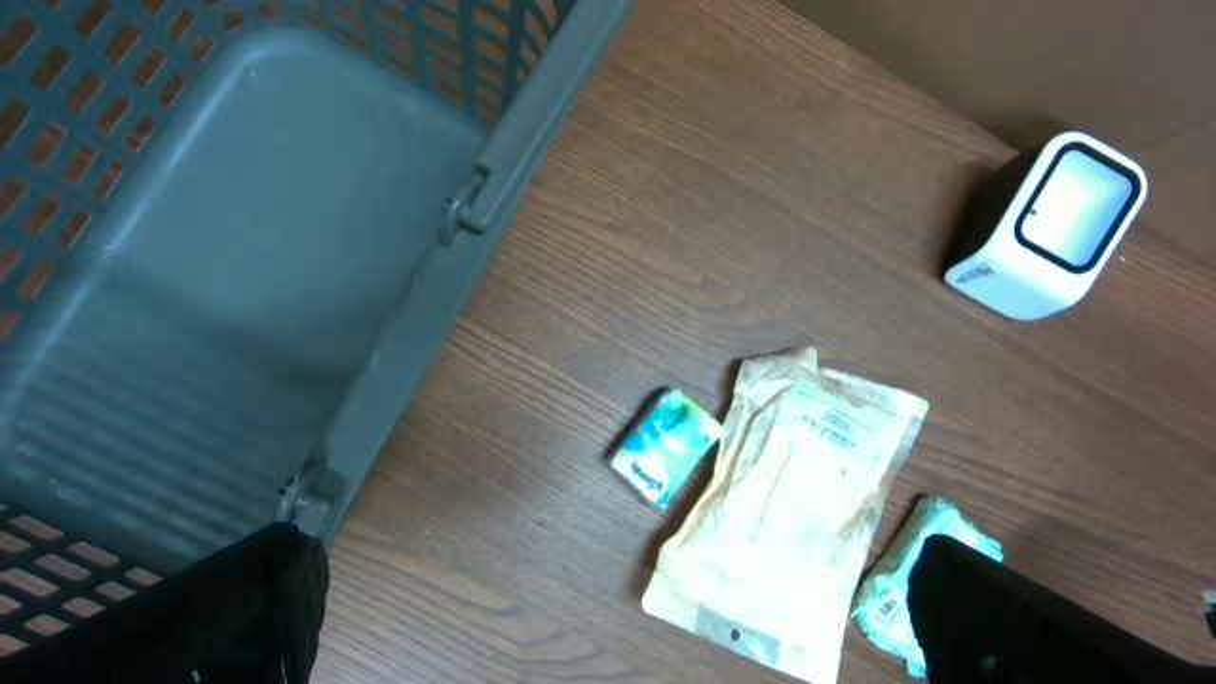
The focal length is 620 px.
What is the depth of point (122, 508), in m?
0.385
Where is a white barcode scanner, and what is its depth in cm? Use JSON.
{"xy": [1061, 198], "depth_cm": 45.8}
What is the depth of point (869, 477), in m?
0.454
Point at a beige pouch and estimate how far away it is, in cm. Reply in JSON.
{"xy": [762, 559], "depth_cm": 43.6}
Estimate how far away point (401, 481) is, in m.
0.439
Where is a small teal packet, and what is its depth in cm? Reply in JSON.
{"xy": [673, 436], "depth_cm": 44.0}
